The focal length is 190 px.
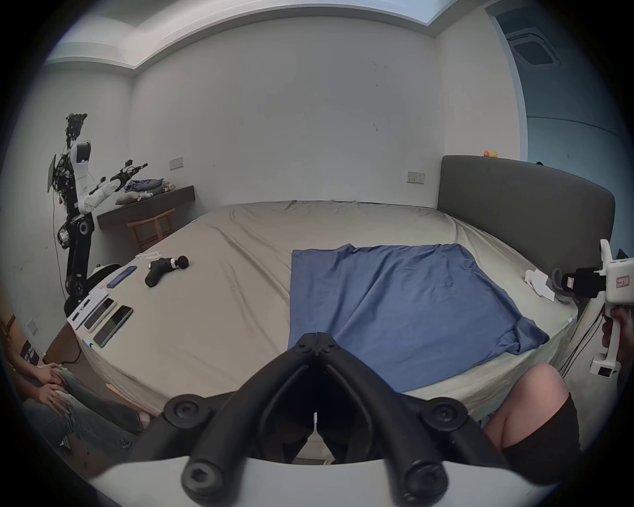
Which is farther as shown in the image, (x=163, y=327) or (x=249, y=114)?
(x=249, y=114)

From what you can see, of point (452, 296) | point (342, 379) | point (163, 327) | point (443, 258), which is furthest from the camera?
point (443, 258)

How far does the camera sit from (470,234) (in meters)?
0.860

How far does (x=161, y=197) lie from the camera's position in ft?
3.424

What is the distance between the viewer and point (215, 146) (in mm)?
1280

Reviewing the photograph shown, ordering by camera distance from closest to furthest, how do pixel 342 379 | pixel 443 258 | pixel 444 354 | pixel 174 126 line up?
pixel 342 379 → pixel 444 354 → pixel 443 258 → pixel 174 126

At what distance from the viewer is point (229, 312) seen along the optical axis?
1.273 feet

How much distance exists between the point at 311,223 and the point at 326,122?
909 mm

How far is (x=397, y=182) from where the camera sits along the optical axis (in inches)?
56.23

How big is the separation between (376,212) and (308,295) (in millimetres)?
956

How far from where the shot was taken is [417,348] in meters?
0.292

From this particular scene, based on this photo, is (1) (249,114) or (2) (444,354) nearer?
(2) (444,354)

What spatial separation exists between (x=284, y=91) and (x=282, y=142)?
0.447 metres

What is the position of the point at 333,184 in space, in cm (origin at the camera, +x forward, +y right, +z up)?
(145.1, 13.2, 57.2)

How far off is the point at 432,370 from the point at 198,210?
6.422ft

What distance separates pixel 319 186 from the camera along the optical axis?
145.9 cm

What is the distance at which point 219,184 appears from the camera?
1433 mm

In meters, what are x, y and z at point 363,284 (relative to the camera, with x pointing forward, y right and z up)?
(0.477, 0.122, -0.079)

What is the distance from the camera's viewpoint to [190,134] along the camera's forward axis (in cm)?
120.1

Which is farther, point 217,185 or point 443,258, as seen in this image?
point 217,185

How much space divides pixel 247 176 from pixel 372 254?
1278 mm

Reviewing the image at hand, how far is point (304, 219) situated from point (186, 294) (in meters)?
0.742

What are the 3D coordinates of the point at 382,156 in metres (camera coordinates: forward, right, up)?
(1.341, 0.531, 0.796)
